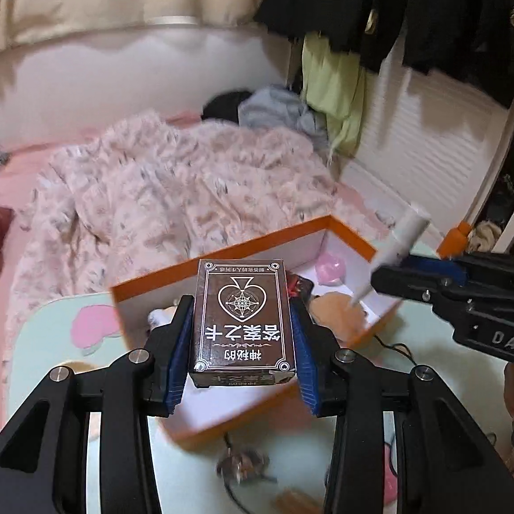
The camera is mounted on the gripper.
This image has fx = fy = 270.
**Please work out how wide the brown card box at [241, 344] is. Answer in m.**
0.039 meters

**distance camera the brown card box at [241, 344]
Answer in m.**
0.098 meters

